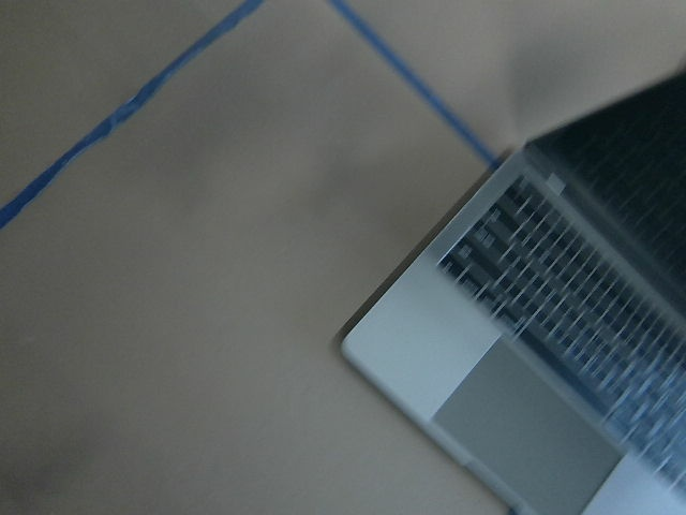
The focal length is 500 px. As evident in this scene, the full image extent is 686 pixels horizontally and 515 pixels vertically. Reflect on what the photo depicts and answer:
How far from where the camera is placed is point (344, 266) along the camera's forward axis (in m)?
0.371

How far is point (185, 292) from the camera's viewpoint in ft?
1.133

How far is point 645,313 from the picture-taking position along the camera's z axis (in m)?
0.420

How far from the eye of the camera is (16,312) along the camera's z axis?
0.322 m

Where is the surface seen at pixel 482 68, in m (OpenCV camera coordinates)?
(0.115, -0.158, 0.411)

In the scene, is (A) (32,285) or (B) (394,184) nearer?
(A) (32,285)

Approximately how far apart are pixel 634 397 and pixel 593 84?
26.7 centimetres

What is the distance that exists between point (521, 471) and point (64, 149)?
1.325 ft

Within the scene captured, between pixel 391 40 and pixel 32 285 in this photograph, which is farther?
pixel 391 40

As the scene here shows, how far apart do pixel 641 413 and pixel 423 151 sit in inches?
10.95

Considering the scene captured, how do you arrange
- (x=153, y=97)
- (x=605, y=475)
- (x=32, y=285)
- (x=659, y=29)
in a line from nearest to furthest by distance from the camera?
1. (x=32, y=285)
2. (x=153, y=97)
3. (x=605, y=475)
4. (x=659, y=29)

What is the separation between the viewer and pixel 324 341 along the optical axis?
0.362 m

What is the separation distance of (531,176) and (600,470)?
9.48 inches

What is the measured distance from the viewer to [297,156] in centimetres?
37.1

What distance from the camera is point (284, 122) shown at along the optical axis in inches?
14.60

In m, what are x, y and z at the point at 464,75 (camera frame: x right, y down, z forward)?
(0.099, -0.151, 0.407)

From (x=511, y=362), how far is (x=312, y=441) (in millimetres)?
164

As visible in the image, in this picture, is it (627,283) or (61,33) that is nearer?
(61,33)

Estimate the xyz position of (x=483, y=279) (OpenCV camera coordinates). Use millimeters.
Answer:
(109, 15, 389)

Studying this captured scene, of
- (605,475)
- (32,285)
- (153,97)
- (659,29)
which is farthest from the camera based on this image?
(659,29)

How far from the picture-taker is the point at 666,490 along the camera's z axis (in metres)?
0.405

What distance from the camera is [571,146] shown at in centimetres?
41.6

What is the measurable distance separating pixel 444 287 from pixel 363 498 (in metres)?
0.165
